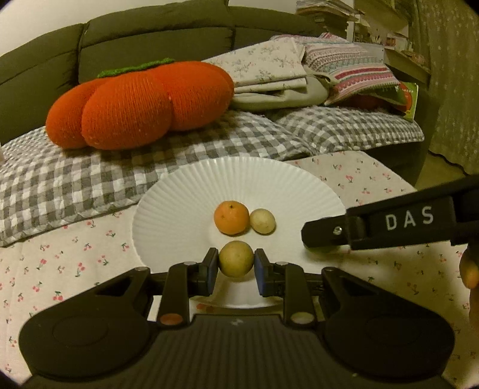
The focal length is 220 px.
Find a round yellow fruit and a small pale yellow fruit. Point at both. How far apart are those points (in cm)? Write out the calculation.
Round yellow fruit: at (236, 259), depth ≈ 13.9 cm
Small pale yellow fruit: at (263, 220), depth ≈ 22.6 cm
Gap in the image plane ≈ 3.2 cm
Depth gap = 22.6 - 13.9 = 8.7 cm
Total distance = sqrt(gap in the image plane^2 + depth gap^2) = sqrt(3.2^2 + 8.7^2) = 9.3 cm
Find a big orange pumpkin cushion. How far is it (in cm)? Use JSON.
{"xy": [135, 102], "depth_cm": 24.1}
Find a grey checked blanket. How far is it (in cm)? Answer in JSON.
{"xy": [75, 179], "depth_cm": 24.7}
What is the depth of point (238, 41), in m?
0.701
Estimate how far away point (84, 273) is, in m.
0.184
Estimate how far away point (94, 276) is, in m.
0.183
